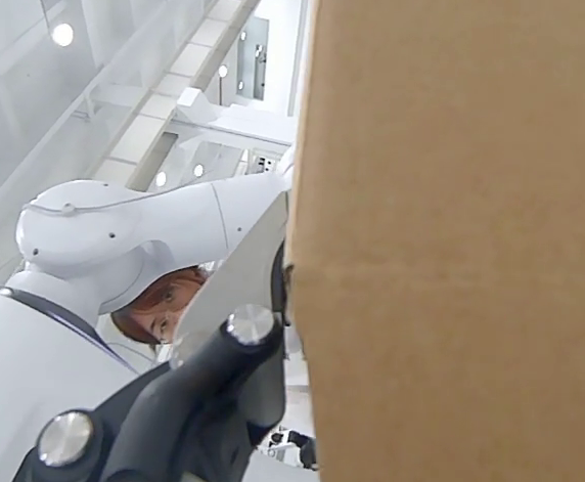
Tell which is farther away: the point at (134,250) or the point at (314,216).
The point at (134,250)
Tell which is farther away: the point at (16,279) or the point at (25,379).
The point at (16,279)
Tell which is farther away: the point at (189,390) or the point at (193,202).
The point at (193,202)
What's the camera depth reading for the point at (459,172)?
7.2 cm
